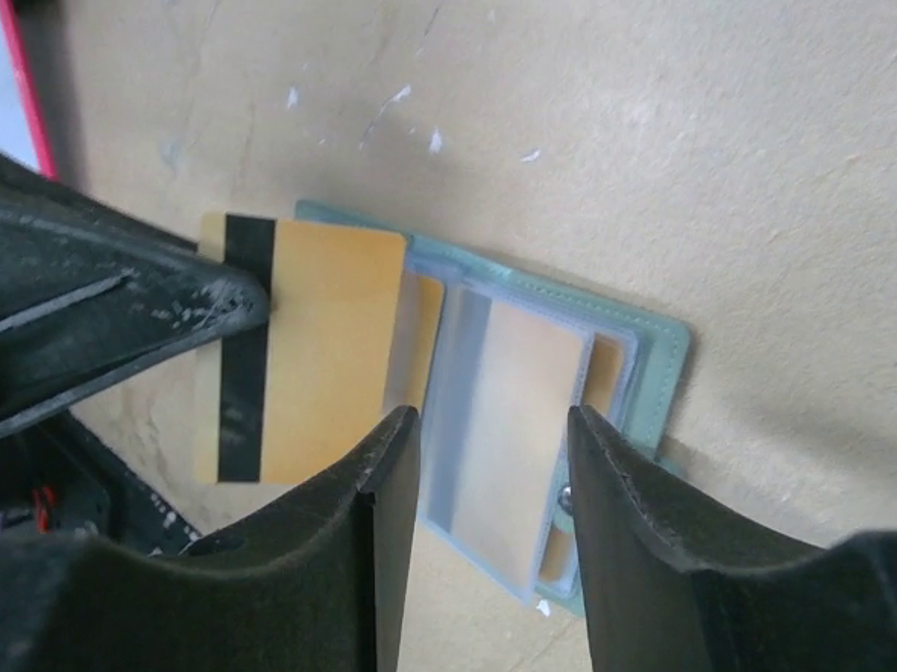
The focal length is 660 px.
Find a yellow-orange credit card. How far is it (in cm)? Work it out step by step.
Location: (292, 376)
Edge pixels: (203, 347), (391, 353)
Size in the image = √((391 − 203)² + (353 − 347)²) = 188 px
Real size ≈ 5.2 cm
Distance = focal length × real size ÷ size in the image = 660 × 5.2 ÷ 188 = 18.3 cm
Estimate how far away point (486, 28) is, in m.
0.203
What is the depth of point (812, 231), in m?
0.165
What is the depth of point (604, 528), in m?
0.098
